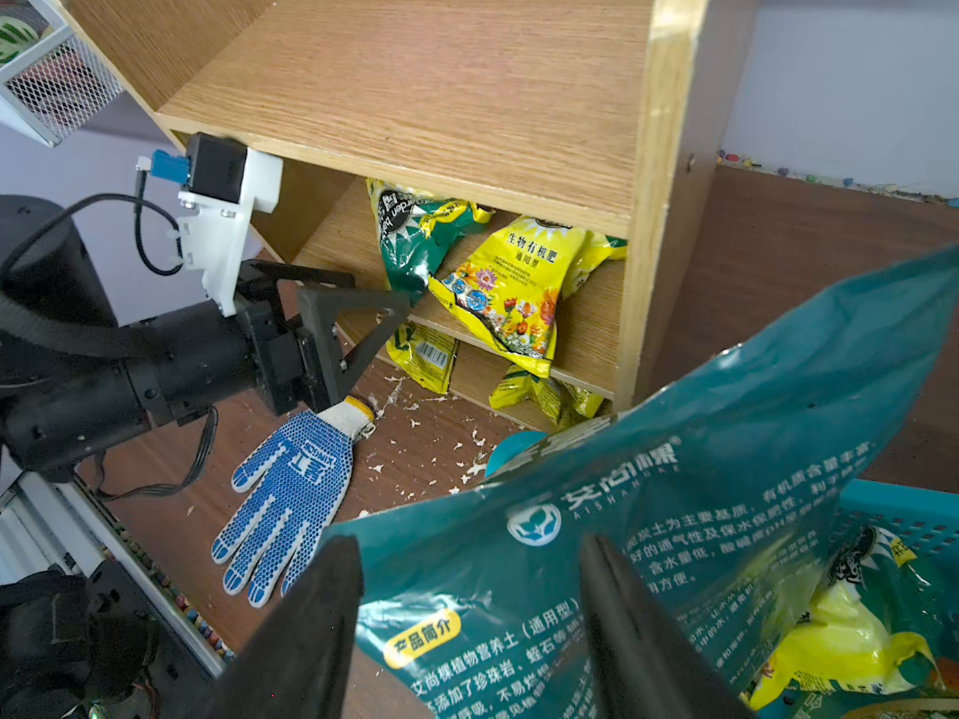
how far forward must the claw go to be level with the big teal bag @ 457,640
Use centimetres.
2.2 cm.
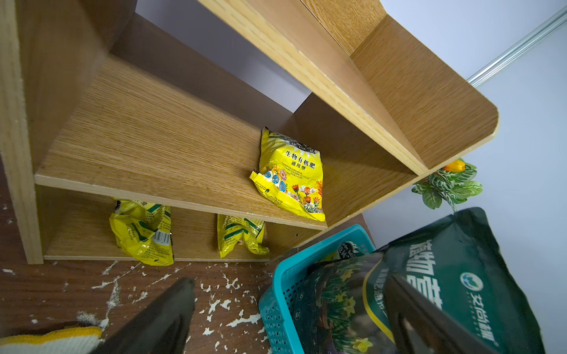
how far forward must the claw go to be level with the yellow fertilizer bag @ 288,180
Use centimetres.
16.2 cm.
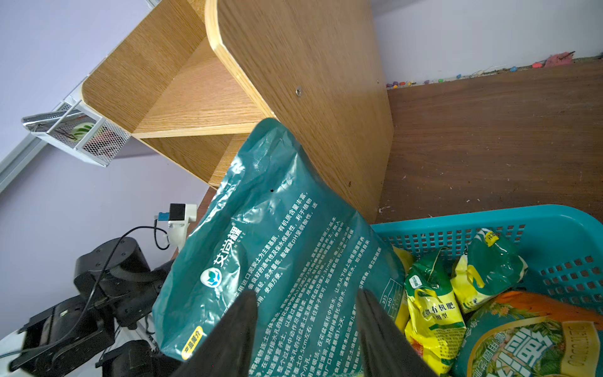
how far forward must the claw go to be level with the big teal bag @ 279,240
Use centimetres.
8.3 cm.
